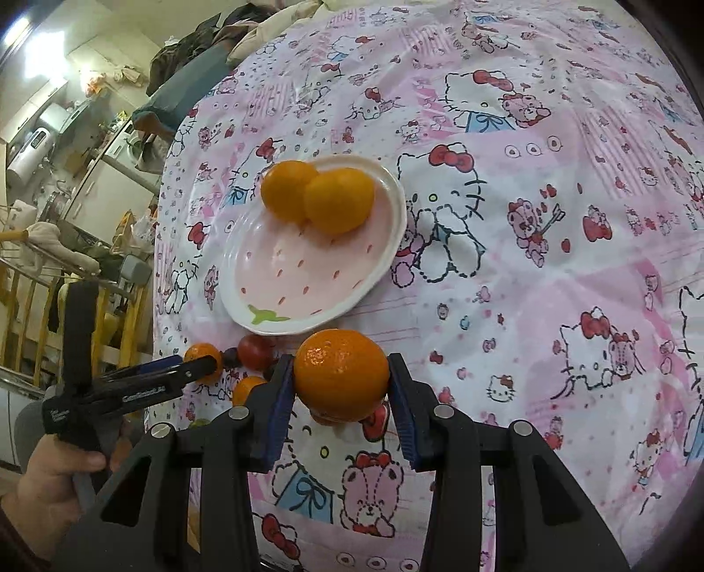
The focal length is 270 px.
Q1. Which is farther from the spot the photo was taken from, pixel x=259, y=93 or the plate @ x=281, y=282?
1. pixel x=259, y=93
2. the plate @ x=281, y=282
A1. 1

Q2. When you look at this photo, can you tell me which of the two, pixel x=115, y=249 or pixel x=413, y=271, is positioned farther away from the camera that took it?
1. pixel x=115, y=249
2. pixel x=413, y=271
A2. 1

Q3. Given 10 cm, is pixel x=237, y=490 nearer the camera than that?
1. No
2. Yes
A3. 2

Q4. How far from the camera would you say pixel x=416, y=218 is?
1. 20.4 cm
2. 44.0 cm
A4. 1

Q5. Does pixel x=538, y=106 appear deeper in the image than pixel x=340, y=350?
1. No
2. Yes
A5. 2

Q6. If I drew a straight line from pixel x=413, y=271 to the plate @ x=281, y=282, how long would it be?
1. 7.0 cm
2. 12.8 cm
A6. 2

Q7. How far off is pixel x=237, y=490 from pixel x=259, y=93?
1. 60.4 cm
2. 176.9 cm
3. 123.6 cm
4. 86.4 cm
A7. 1

